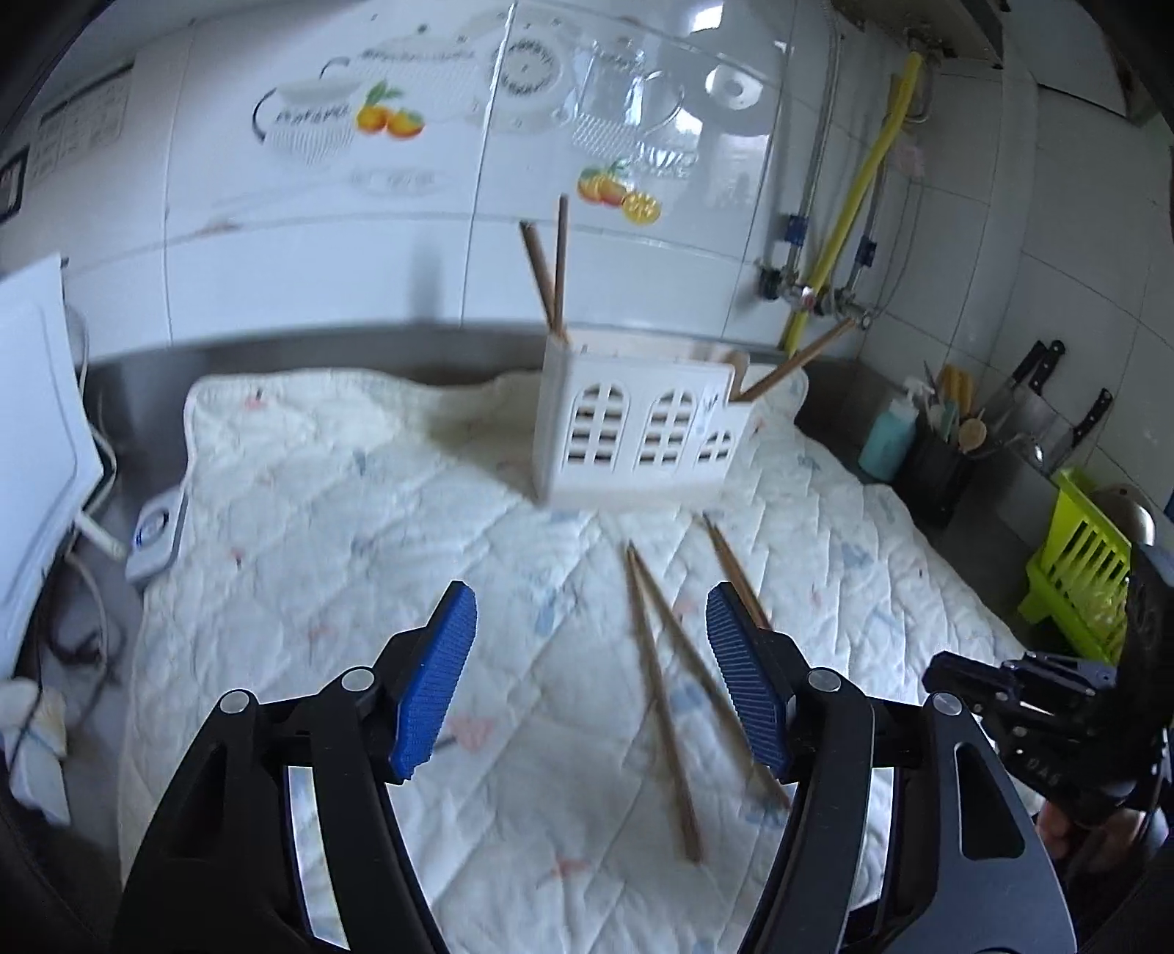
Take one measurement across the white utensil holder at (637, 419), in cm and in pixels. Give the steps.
Actual size ≈ 15.4 cm
Edges: (638, 506), (648, 335)
Apparent size = √((648 - 638)² + (506 - 335)²) = 171 px
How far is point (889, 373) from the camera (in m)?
0.628
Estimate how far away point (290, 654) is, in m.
0.216
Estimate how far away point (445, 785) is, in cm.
18.1
